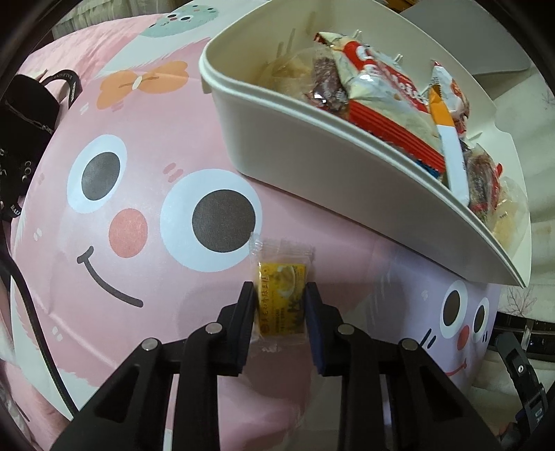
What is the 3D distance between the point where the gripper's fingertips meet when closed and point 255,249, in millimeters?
30

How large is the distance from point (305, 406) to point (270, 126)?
184 millimetres

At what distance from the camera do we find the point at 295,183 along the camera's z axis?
0.381 ft

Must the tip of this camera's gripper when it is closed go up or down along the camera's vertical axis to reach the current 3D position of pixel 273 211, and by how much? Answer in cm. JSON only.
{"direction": "up", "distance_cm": 5.1}

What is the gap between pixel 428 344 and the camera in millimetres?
154

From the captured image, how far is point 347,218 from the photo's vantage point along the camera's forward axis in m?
0.150

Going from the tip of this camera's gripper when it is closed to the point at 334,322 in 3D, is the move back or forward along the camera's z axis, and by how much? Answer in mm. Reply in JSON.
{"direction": "back", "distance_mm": 48}

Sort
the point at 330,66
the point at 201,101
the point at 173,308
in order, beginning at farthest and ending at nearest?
the point at 201,101 > the point at 173,308 > the point at 330,66

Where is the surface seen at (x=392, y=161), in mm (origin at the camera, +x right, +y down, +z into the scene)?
(39, -25, 62)

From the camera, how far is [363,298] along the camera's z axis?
14.5cm

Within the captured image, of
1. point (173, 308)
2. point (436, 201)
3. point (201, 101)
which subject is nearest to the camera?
point (436, 201)

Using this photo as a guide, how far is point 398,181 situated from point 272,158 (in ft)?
0.183

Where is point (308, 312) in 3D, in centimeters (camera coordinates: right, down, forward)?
(1.5, 3.6, 9.6)

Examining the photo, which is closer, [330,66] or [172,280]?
[330,66]

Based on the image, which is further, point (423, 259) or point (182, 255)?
point (423, 259)

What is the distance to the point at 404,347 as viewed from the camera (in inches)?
2.41

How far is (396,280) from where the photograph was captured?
15.3cm

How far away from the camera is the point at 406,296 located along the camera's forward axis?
0.503 ft

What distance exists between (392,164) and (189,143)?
133mm

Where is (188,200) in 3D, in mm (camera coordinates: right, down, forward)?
(-58, -24, 132)

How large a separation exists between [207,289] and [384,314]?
135 mm

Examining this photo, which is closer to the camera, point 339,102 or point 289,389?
point 339,102

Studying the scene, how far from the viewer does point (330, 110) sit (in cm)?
9.5

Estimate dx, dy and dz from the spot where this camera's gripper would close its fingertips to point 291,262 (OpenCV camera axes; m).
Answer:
(0.010, -0.017, 0.008)

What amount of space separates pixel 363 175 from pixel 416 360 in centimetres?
7.4

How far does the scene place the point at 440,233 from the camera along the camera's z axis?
96mm

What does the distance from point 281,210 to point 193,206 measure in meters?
0.059
